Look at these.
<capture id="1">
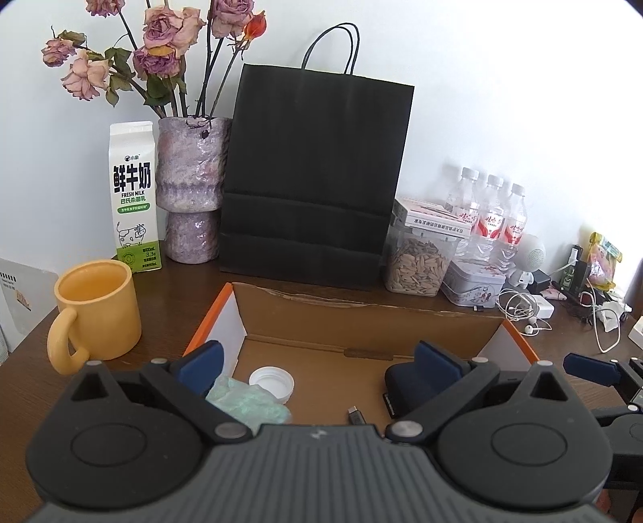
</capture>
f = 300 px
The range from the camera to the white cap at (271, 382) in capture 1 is 0.258 m.
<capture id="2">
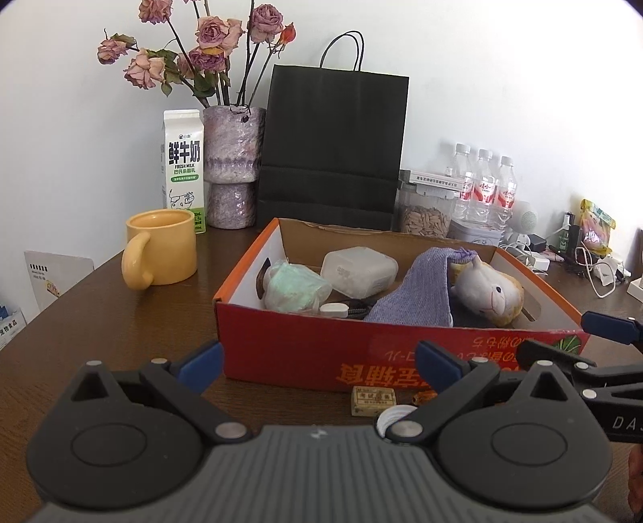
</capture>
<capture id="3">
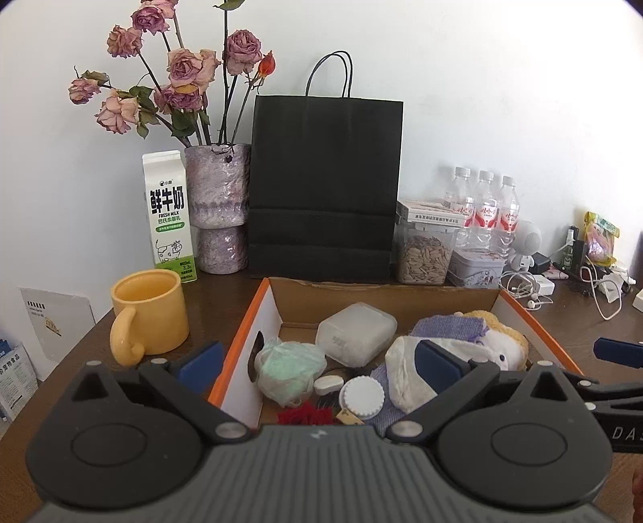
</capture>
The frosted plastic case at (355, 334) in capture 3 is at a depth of 0.310 m.
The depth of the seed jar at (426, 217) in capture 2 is 0.543 m.
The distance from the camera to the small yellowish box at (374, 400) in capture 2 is 0.197 m.
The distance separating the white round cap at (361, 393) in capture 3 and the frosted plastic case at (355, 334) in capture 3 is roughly 0.077 m.
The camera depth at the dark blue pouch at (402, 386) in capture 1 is 0.260 m.
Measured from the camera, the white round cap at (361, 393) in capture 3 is 0.244 m away.
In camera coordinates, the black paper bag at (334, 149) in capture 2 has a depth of 0.510 m.
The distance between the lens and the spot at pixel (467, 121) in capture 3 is 0.539 m.
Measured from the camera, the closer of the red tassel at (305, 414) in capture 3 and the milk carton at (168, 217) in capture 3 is the red tassel.
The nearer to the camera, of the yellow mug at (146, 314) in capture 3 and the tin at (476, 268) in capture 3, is the yellow mug.
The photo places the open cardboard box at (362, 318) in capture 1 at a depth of 0.316 m.
